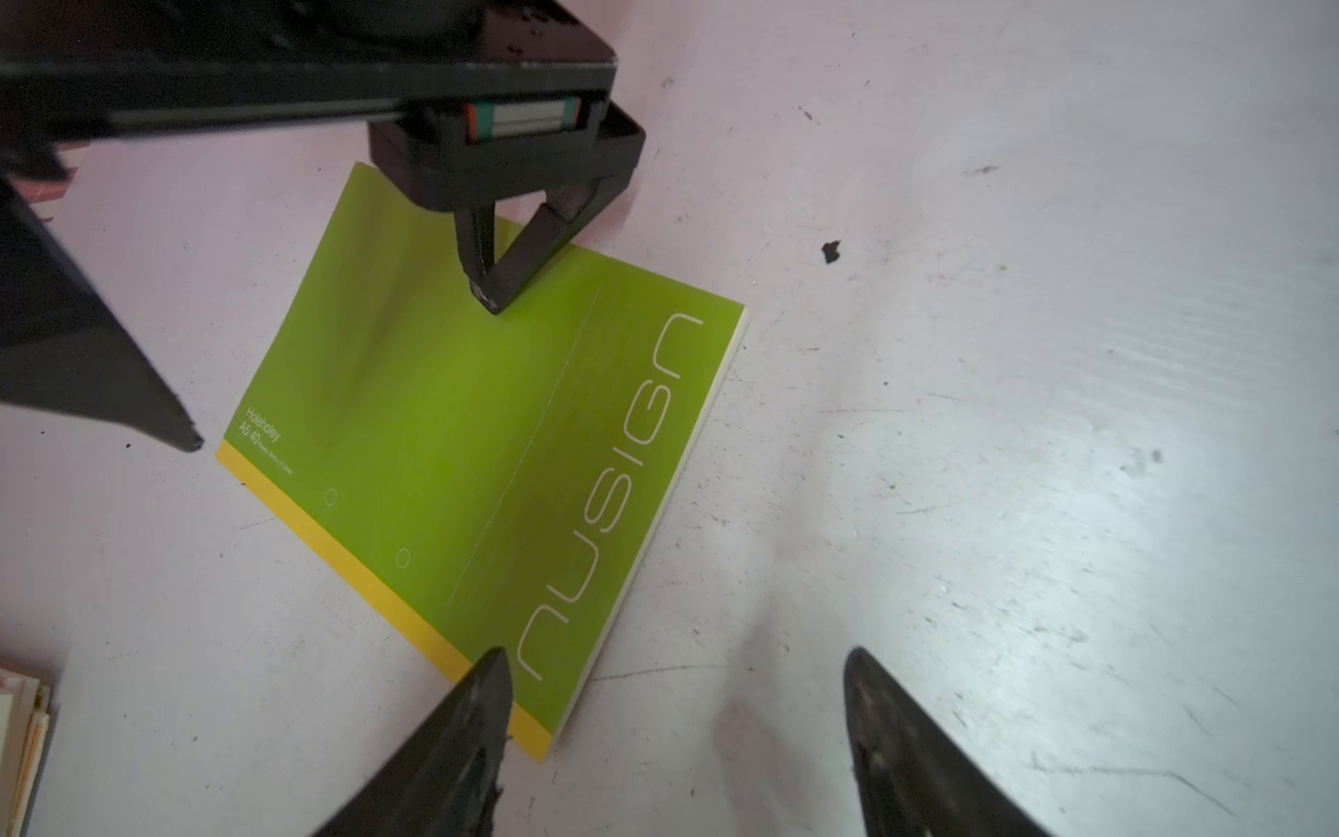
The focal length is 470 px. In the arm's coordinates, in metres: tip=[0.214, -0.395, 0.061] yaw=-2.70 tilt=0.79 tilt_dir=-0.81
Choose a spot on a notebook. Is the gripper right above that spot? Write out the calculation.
Notebook: at (462, 446)
Spot straight below the gripper: (722, 636)
Gap right in the picture ≈ -0.099 m
Gap up in the picture ≈ 0.059 m
Picture right, in the arm's axes = (cos(yaw), sin(yaw)) = (cos(-2.70), sin(-2.70)) = (-0.904, -0.427)
Picture up, in the arm's axes = (-sin(yaw), cos(yaw)) = (0.427, -0.904)
Move = gap right × picture right + gap up × picture up = -0.099 × (-0.904, -0.427) + 0.059 × (0.427, -0.904) = (0.115, -0.011) m
Goal = tip + move = (0.214, -0.395) + (0.115, -0.011) = (0.329, -0.406) m
Distance to move = √(0.115² + (-0.011)²) = 0.116 m
Lined up (within 0.02 m)? 0.116 ≥ 0.02, so no
